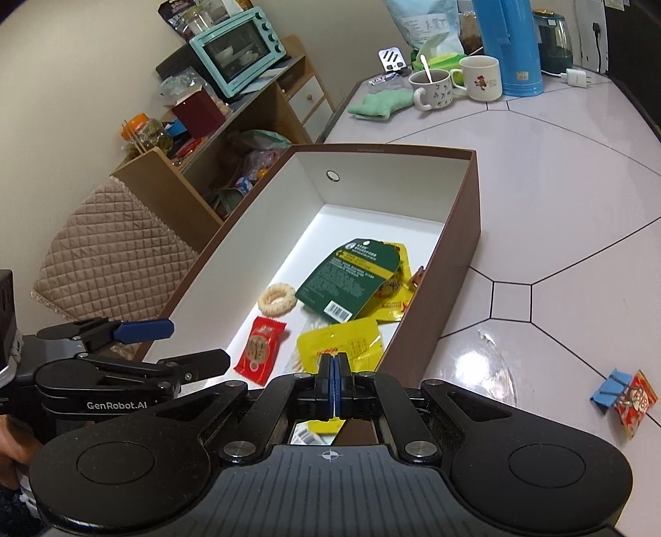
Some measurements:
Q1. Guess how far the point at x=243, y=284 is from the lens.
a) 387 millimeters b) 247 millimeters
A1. a)

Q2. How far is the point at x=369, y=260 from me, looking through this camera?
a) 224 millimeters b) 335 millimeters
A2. b)

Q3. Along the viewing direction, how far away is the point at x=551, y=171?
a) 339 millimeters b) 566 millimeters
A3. a)

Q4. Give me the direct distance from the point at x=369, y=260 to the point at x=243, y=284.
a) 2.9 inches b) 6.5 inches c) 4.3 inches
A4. b)

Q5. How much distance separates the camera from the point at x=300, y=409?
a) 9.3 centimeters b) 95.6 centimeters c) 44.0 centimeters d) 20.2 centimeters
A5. a)

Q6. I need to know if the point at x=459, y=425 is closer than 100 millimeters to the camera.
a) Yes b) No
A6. a)

